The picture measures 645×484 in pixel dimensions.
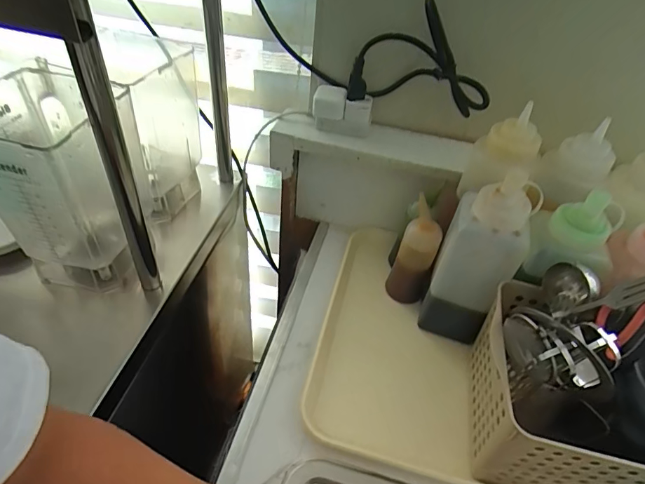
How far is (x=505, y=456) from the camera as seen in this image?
0.387 meters

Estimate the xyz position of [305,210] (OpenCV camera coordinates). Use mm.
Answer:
(-28, -52, 690)

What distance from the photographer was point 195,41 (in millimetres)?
672

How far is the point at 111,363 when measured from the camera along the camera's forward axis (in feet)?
1.826

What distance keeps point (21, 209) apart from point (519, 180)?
0.507 metres

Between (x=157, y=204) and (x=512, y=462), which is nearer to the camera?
(x=512, y=462)

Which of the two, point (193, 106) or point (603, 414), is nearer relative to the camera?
point (603, 414)

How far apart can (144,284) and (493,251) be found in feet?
1.375

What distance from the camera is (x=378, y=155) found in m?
0.566

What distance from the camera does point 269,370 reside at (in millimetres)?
505

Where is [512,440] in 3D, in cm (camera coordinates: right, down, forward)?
(16.3, 17.1, 36.1)

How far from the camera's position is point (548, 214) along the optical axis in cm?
45.4

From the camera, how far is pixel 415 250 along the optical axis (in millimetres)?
538

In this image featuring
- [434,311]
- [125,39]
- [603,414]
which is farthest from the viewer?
[125,39]

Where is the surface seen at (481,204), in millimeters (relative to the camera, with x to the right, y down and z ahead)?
(171, -40, 450)

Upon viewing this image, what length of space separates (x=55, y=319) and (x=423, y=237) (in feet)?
1.619

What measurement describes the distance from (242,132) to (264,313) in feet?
1.725

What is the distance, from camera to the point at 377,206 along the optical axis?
641 millimetres

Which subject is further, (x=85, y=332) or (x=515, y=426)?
(x=85, y=332)

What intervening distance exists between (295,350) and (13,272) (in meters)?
0.368

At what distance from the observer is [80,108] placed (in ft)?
1.613

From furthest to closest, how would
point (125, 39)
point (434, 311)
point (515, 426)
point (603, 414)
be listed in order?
point (125, 39) → point (434, 311) → point (603, 414) → point (515, 426)

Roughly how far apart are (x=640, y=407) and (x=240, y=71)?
71.2 centimetres
